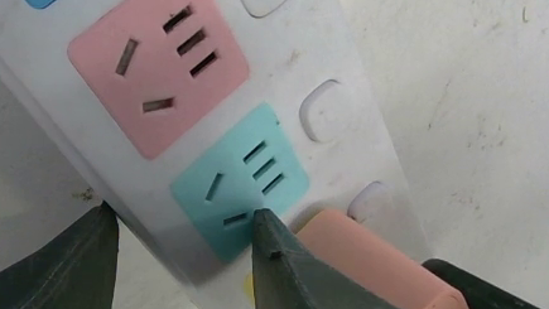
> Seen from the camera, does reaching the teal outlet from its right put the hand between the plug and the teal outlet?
Yes.
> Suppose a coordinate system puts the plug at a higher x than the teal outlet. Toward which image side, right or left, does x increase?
Right.
